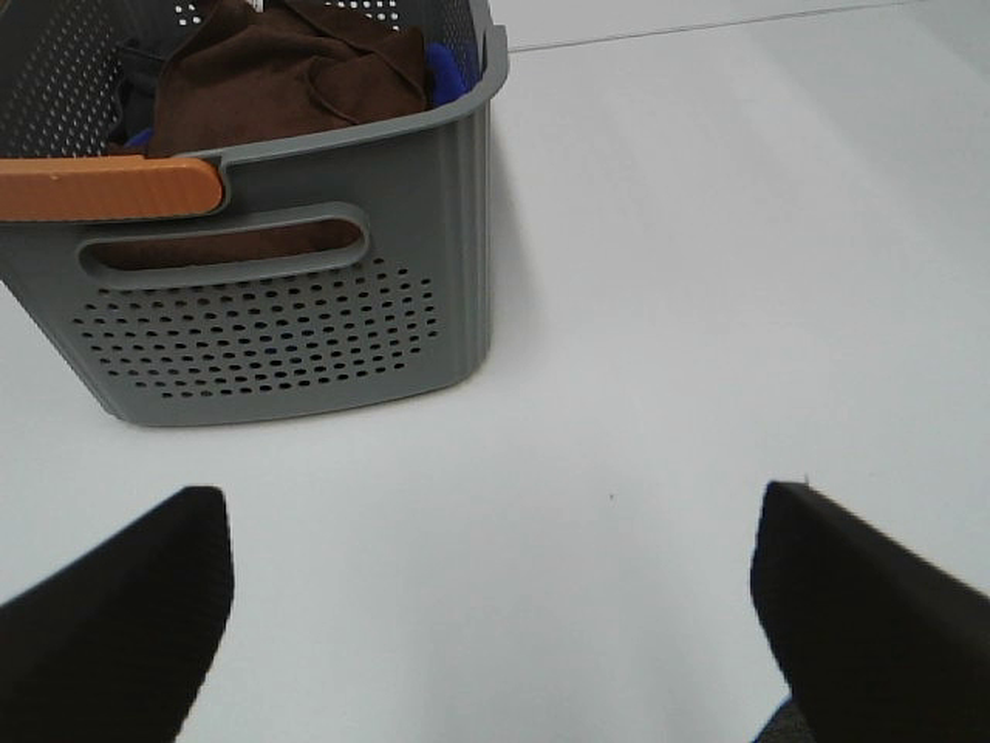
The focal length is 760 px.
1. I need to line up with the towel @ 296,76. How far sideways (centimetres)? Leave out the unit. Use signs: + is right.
-12.1
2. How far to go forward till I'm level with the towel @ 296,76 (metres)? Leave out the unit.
0.426
